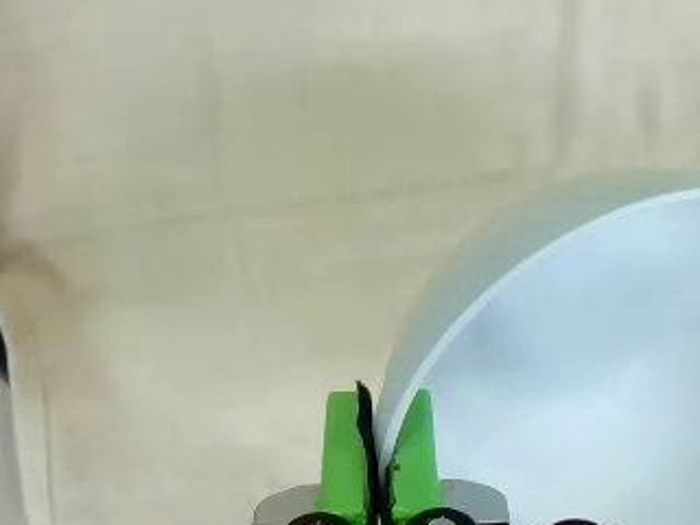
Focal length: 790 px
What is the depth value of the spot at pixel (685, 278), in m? 0.163 m
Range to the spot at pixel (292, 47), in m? 0.231 m
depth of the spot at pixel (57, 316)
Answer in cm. 24.6 cm
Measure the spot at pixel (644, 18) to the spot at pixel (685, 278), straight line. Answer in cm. 11.9 cm
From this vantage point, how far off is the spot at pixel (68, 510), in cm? 26.2 cm
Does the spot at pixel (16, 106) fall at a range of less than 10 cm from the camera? no
